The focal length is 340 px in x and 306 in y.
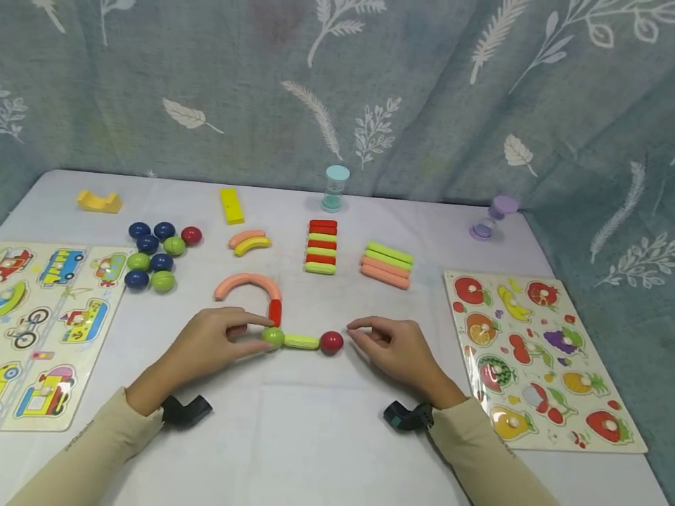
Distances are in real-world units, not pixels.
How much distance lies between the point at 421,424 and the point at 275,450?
188mm

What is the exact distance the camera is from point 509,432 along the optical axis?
473 mm

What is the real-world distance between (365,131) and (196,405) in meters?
0.540

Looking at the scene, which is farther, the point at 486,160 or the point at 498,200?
the point at 486,160

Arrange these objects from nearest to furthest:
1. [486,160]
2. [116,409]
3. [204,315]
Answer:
[116,409]
[204,315]
[486,160]

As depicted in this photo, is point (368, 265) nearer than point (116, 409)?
No

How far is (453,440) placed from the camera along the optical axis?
0.416 metres

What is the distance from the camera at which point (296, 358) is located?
0.490 m

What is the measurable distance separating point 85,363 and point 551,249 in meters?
0.812

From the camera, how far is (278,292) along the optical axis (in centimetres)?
52.9

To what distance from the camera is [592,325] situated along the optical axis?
59.0 centimetres

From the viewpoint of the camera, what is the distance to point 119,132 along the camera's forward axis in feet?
1.937

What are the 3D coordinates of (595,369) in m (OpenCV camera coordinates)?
(0.396, 0.199, 0.555)

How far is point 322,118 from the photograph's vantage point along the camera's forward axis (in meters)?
0.597

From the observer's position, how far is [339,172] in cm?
61.0

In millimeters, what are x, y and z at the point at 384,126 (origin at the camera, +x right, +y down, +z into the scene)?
(80, -243, 596)

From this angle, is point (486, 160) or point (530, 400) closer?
point (530, 400)

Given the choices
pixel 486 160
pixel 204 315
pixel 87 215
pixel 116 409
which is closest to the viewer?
pixel 116 409

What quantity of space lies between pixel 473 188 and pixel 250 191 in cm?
47.6

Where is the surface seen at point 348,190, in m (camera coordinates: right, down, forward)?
(0.022, -0.145, 0.717)

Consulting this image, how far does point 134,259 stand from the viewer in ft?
1.688

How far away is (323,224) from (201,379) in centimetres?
35.6

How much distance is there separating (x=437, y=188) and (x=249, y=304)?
1.554ft
